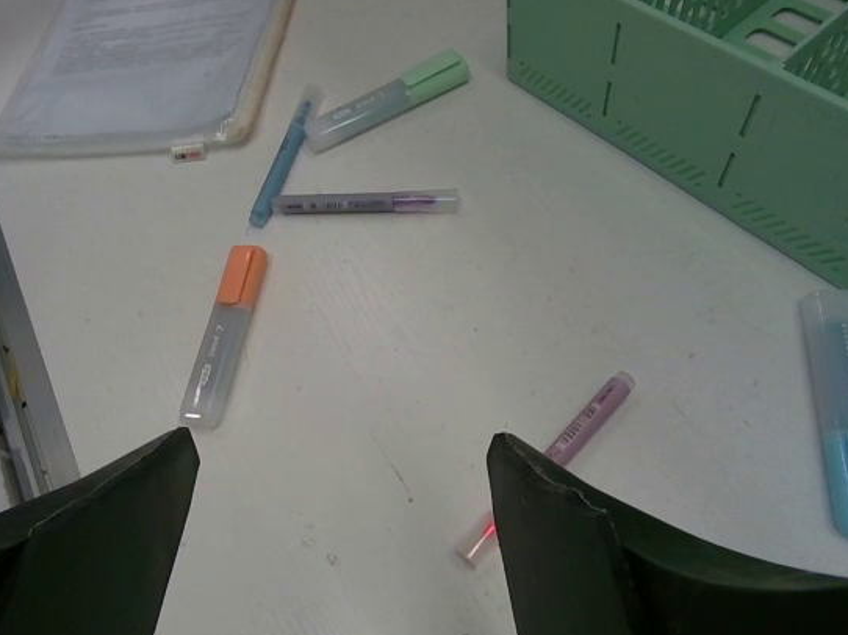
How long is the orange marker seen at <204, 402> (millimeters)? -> 114 mm
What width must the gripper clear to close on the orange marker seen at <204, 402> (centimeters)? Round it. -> 2 cm
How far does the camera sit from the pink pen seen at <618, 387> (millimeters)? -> 298 mm
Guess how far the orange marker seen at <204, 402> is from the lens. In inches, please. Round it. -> 14 in
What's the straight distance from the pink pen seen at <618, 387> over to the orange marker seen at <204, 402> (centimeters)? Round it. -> 22 cm
